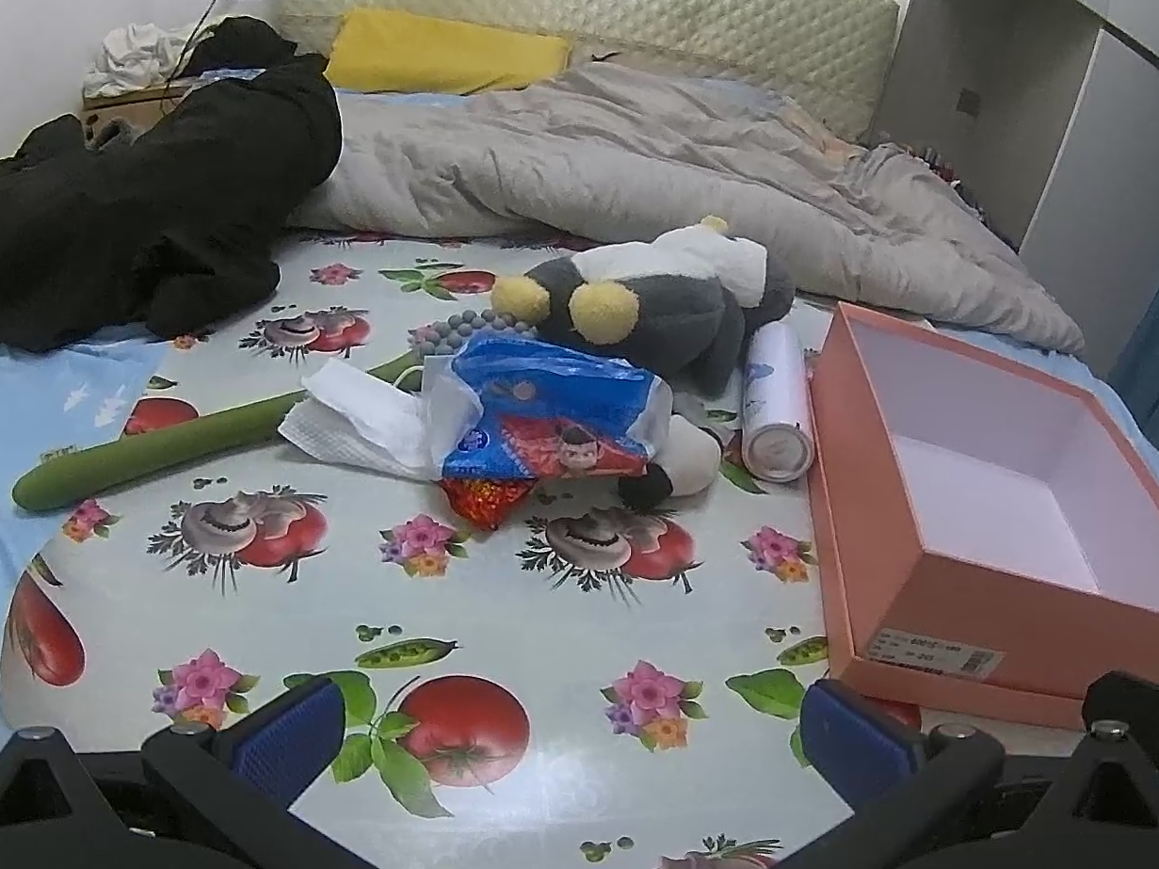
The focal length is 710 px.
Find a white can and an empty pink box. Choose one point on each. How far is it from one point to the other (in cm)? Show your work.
White can: pixel (778, 402), depth ≈ 55.4 cm
Empty pink box: pixel (1000, 514), depth ≈ 58.4 cm
Offset across the image ≈ 25.6 cm
Depth offset = 58.4 − 55.4 = 3.0 cm
Total distance = √(offset across the image² + depth offset²) = √(25.6² + 3.0²) = 25.8 cm
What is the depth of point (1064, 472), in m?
0.609
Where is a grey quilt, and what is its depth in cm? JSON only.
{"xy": [623, 166], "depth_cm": 81.3}
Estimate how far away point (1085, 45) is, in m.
1.240
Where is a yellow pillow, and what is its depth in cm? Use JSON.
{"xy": [444, 48], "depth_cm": 151.5}
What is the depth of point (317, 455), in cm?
48.9
